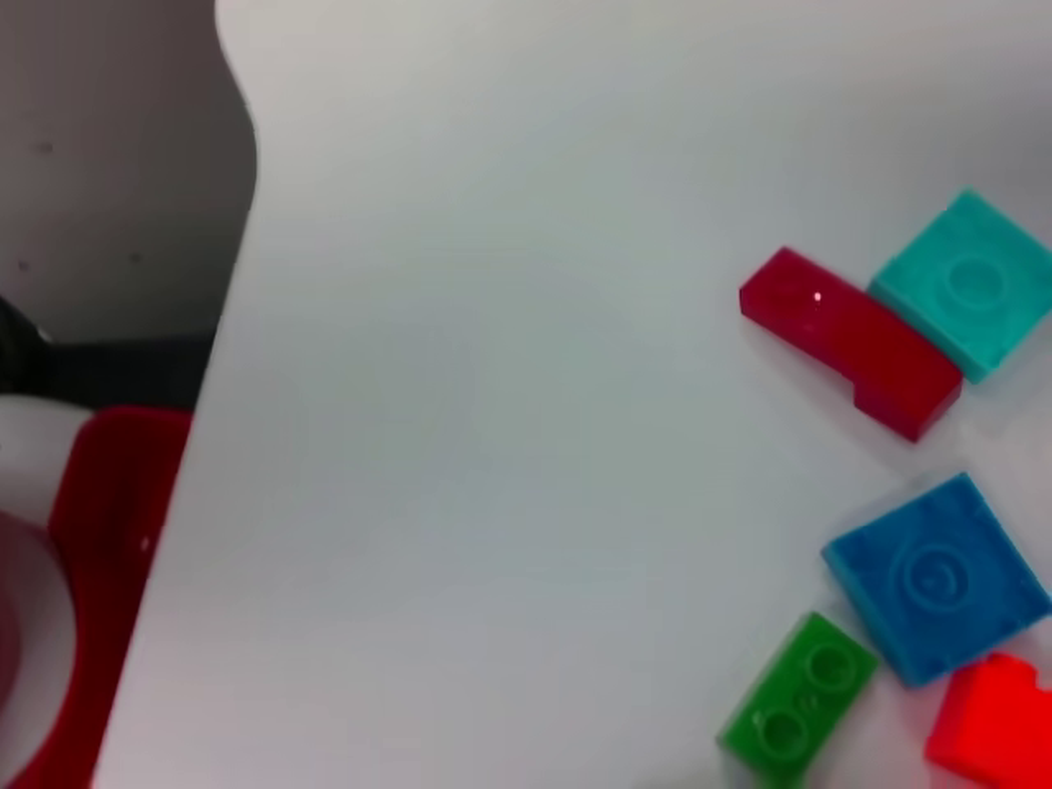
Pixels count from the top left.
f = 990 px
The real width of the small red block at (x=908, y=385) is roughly 1.7 centimetres.
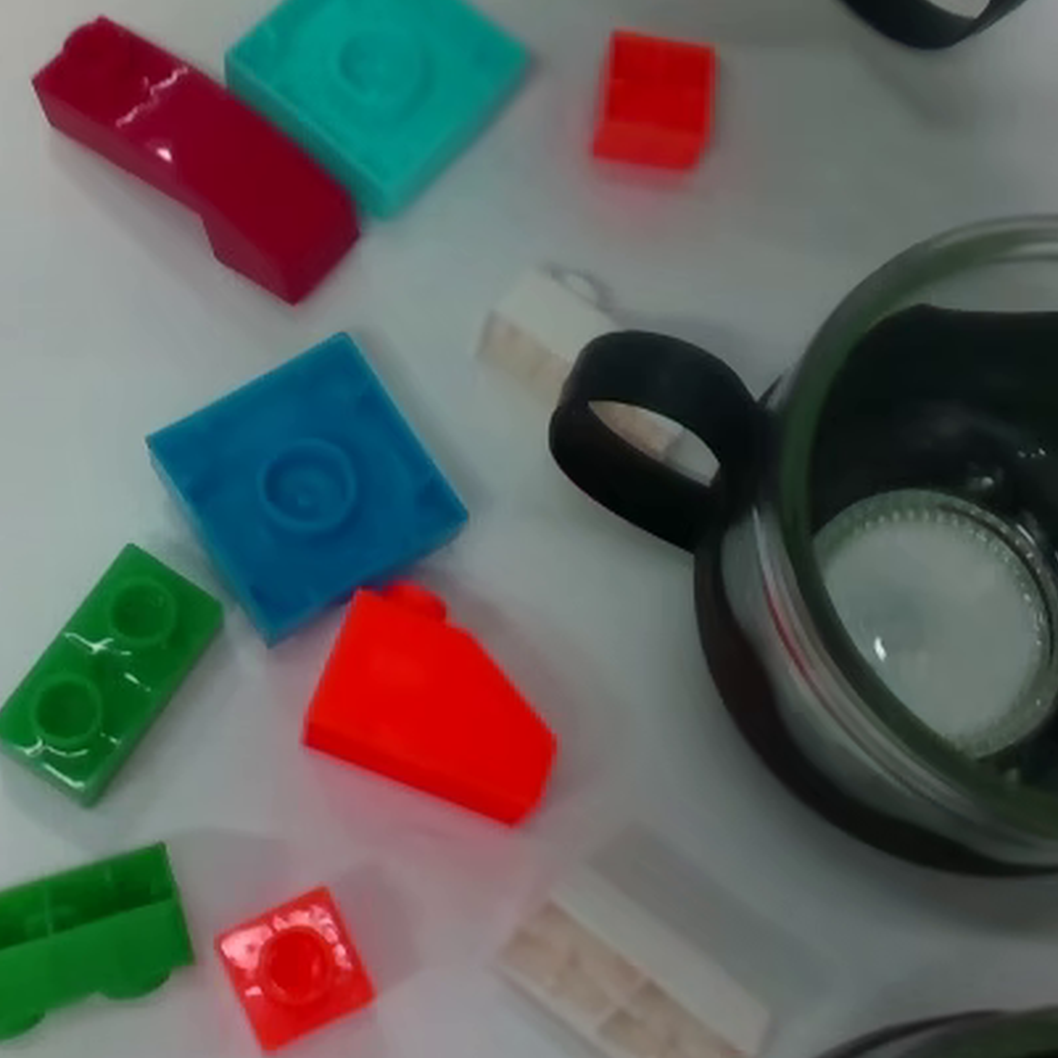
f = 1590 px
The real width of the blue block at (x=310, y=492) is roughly 3.3 centimetres.
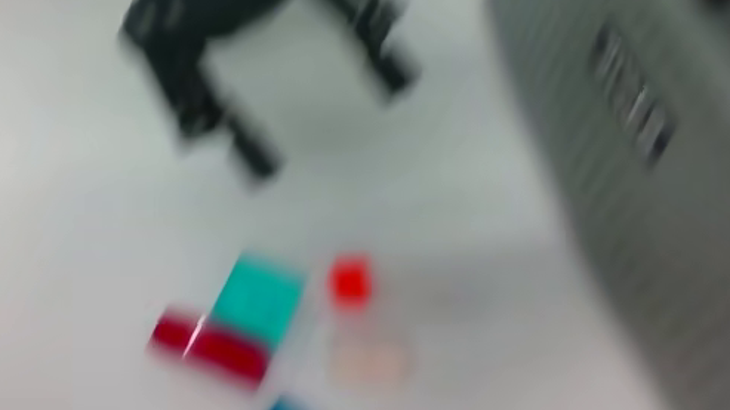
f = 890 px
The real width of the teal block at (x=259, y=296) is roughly 3.1 centimetres.
